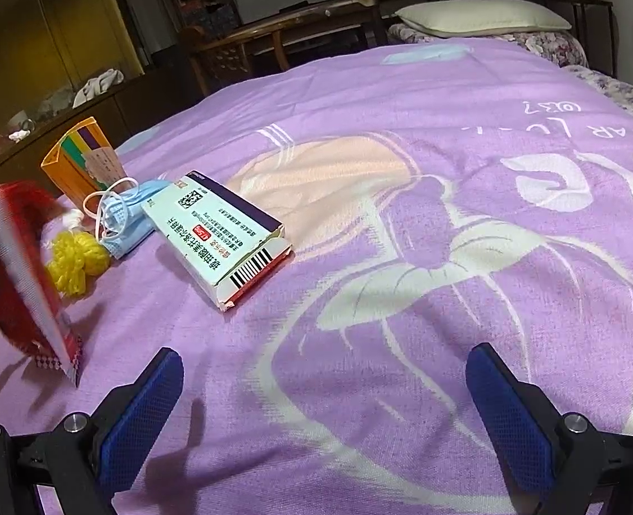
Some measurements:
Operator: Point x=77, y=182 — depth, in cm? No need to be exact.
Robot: 24
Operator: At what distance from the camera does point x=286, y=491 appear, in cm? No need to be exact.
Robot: 9
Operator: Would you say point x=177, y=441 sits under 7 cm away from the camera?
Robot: Nope.
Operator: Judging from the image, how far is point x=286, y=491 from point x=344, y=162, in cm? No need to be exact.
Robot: 20
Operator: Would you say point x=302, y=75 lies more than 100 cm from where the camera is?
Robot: Nope.
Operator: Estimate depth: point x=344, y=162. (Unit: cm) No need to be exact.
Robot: 23
